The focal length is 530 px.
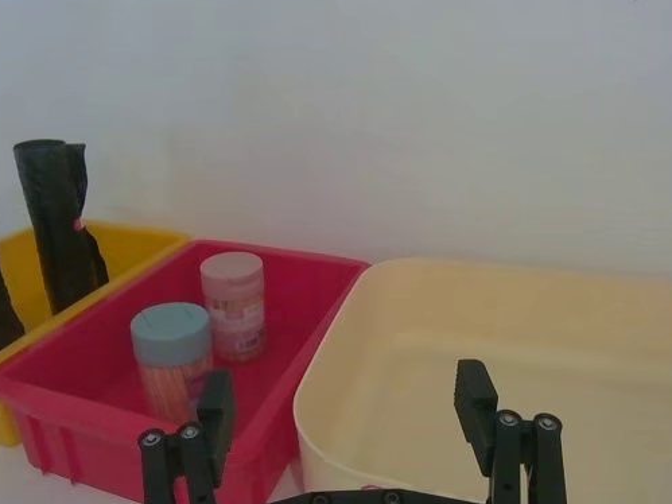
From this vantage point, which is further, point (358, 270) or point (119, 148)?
point (119, 148)

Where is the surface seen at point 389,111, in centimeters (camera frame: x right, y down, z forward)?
(4.7, -12.2, 46.5)

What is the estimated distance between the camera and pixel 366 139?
0.480 metres

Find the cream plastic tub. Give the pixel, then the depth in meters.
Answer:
(594,391), 0.393 meters

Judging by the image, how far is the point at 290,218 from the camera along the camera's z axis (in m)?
0.529

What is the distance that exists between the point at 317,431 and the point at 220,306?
0.445 feet

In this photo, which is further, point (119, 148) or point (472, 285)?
point (119, 148)

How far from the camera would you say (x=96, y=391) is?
0.374 metres

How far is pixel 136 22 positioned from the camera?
1.653 ft

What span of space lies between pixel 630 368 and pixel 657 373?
1.9 centimetres

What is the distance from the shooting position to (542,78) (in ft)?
1.376

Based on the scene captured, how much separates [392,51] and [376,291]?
20.0 centimetres

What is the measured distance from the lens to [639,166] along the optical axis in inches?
16.51

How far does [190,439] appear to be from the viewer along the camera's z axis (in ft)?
0.469

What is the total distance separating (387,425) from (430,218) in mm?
199

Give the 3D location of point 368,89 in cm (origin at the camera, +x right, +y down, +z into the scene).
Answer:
(2.8, -14.0, 46.4)

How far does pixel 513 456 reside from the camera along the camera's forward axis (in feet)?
0.456
